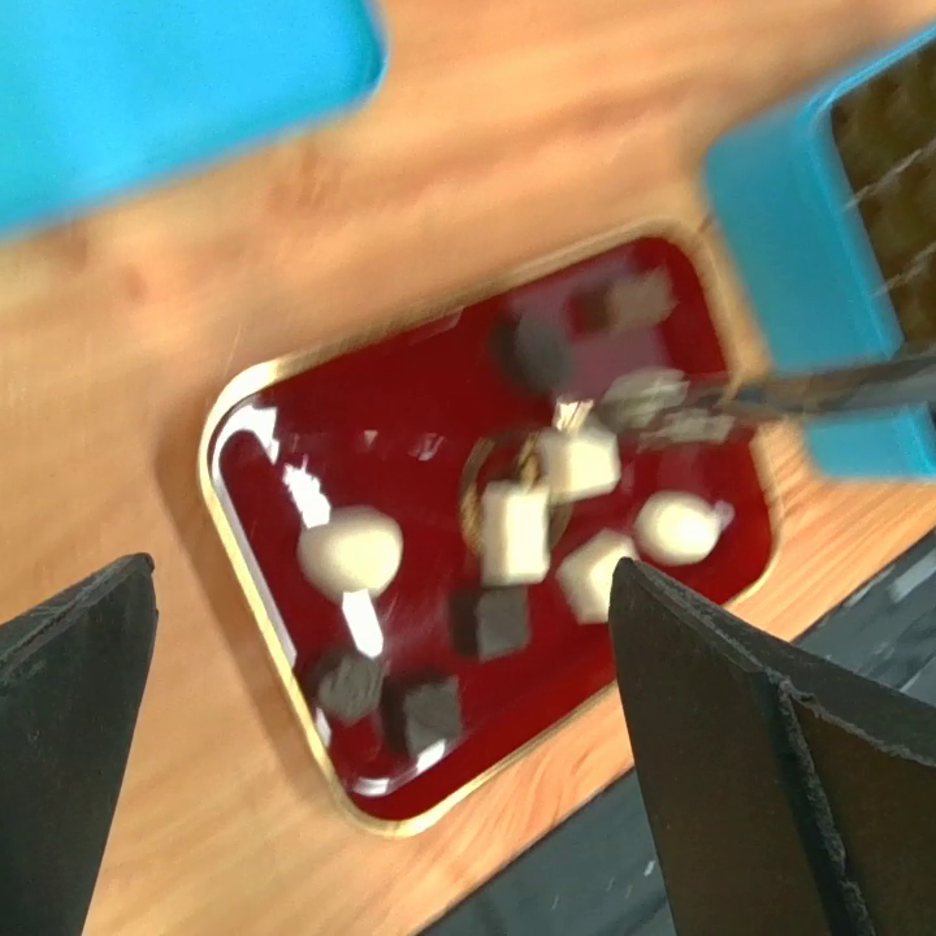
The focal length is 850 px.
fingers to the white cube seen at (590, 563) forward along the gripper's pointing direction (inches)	4.4
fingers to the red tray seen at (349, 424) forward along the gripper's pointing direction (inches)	5.0
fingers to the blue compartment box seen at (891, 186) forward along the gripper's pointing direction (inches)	10.6
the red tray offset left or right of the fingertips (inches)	0.5 left
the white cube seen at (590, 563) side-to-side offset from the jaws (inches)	3.2 right
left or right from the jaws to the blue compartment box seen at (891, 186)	right
